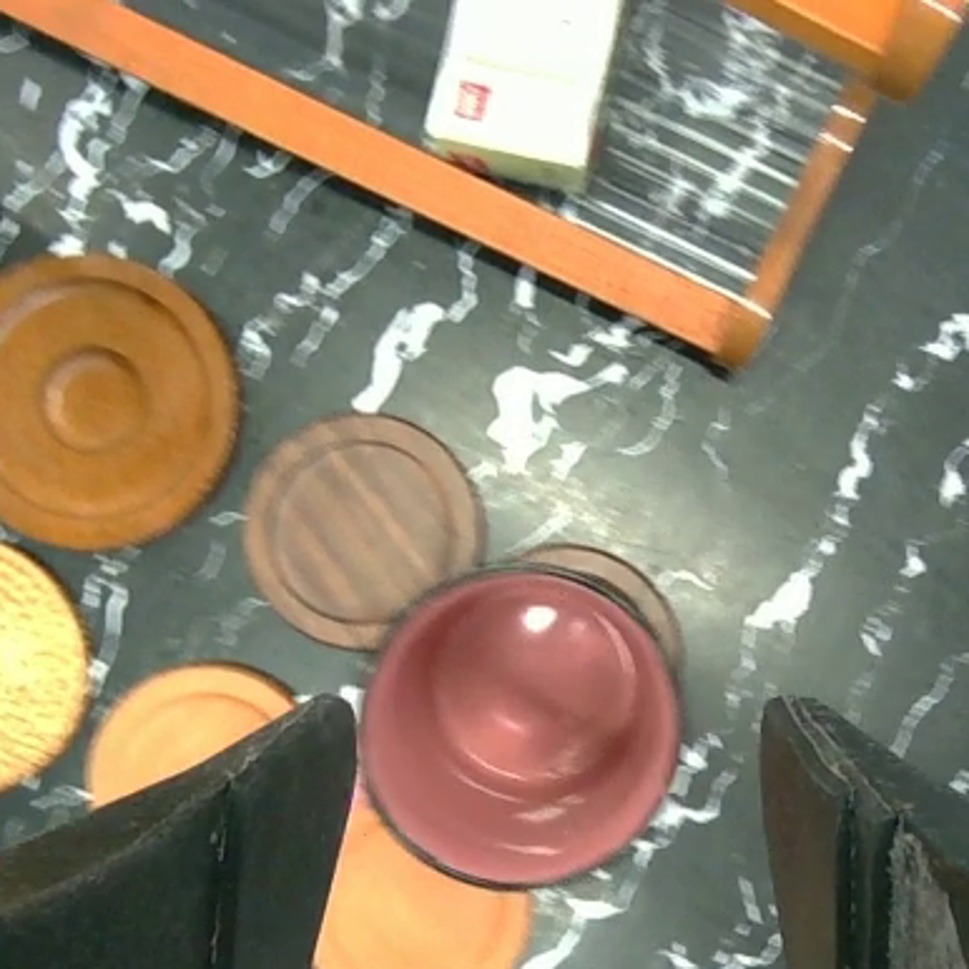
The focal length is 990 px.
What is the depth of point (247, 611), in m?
0.378
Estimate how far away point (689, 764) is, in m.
0.387
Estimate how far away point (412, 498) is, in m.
0.373
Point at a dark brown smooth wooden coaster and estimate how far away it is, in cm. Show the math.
Location: (365, 515)
Endpoints: (267, 595), (446, 449)
Size in pixels = √((446 - 267)² + (595 - 449)²) = 231 px
Real size ≈ 8.7 cm
Distance = focal length · real size / size in pixels = 990 · 8.7 / 231 = 37.3 cm
